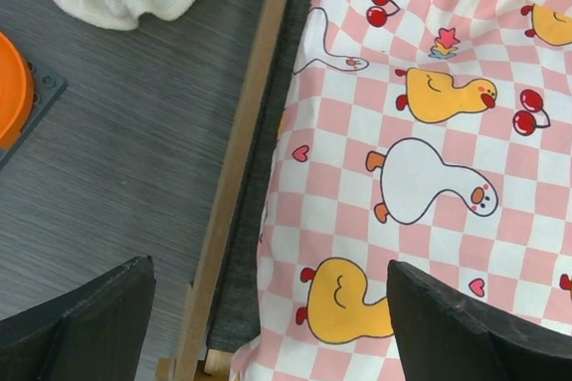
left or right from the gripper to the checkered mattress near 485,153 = Right.
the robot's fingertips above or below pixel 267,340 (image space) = Above.
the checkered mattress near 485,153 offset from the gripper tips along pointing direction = 7.2 cm.
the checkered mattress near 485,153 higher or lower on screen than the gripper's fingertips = Higher.
